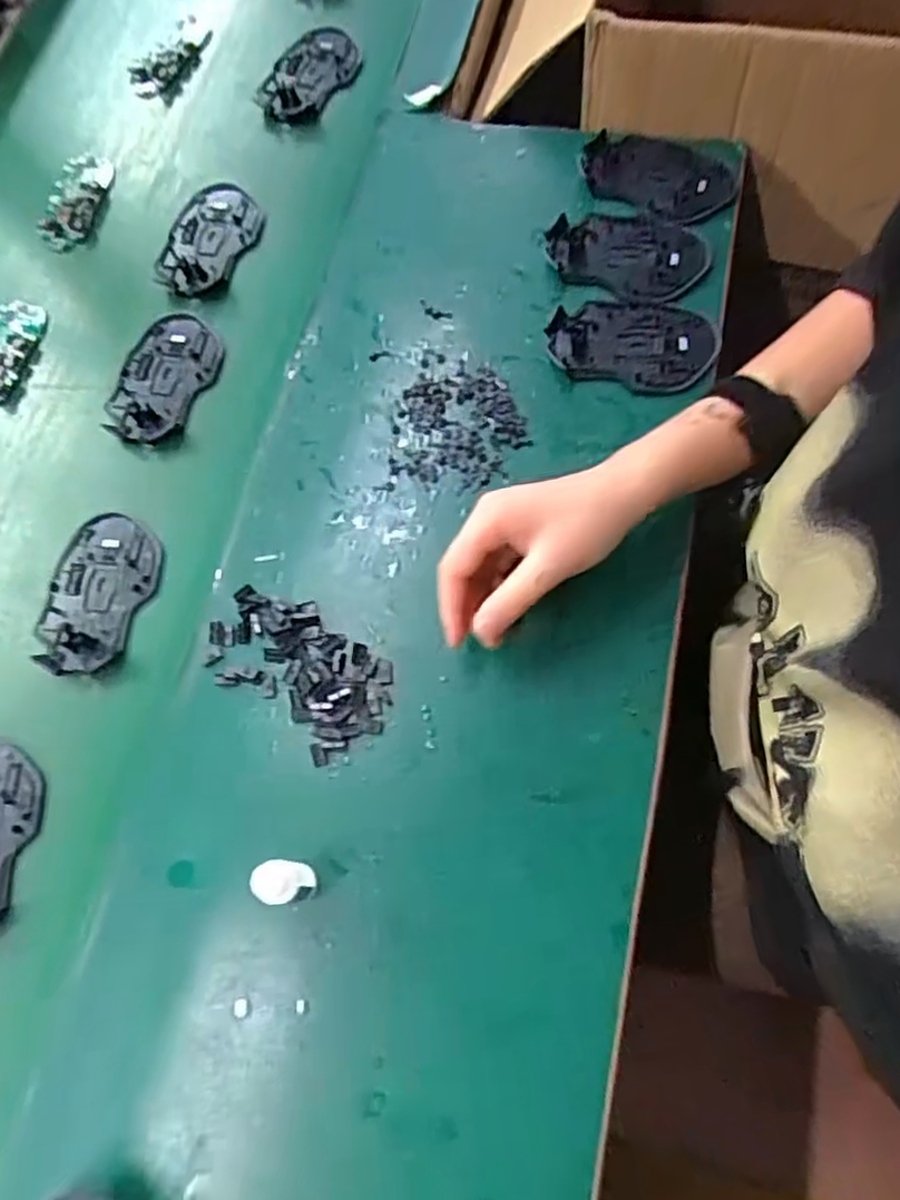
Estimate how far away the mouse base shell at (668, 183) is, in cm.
58.8
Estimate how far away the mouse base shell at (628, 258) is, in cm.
56.7
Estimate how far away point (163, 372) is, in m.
0.571
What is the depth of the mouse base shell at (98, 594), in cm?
51.8
